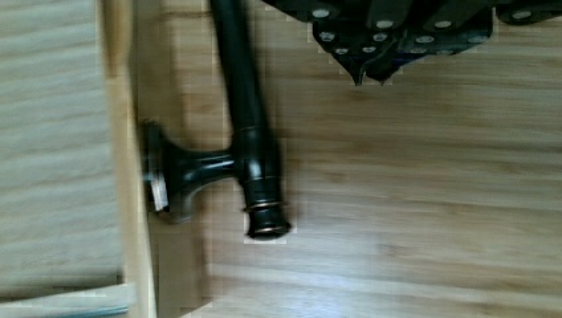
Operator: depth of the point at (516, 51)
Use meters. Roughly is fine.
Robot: 0.28 meters
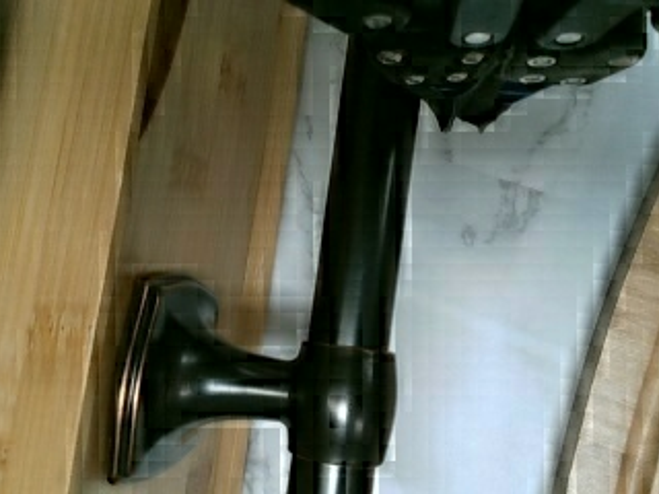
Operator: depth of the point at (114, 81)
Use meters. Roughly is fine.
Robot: 0.13 meters
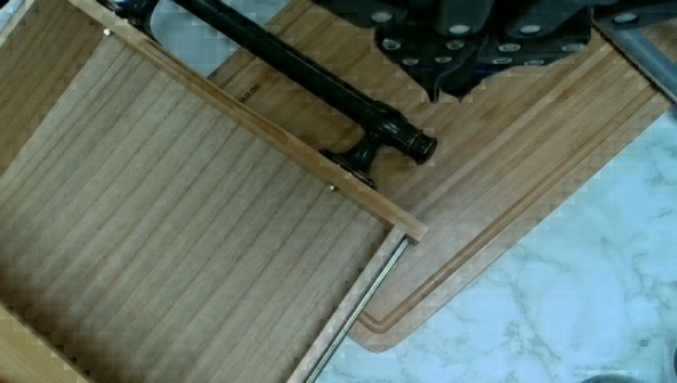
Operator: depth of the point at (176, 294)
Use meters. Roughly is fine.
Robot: 0.43 meters
